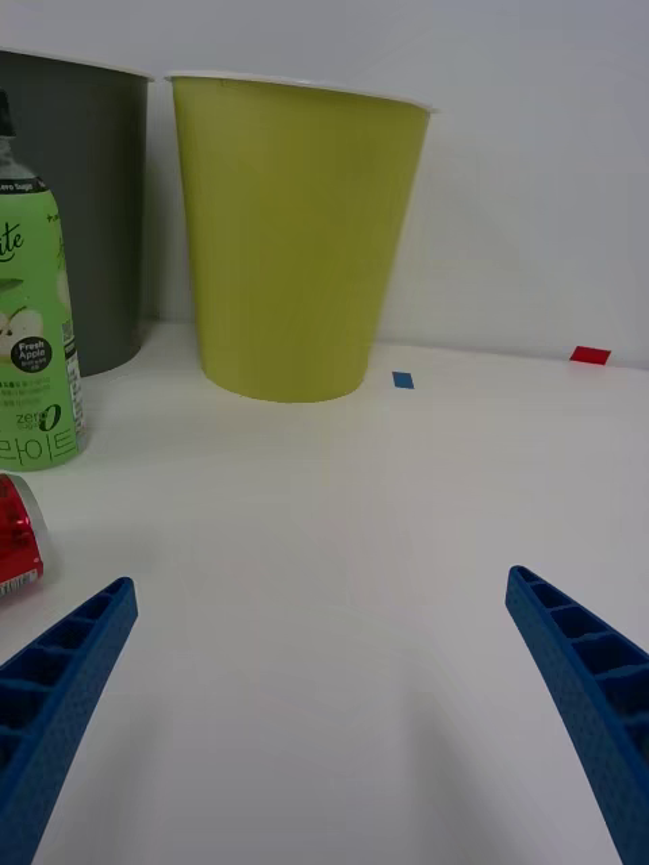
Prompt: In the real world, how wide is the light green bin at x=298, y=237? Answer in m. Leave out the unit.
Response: 0.170

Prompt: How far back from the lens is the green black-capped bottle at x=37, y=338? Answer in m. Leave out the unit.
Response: 0.295

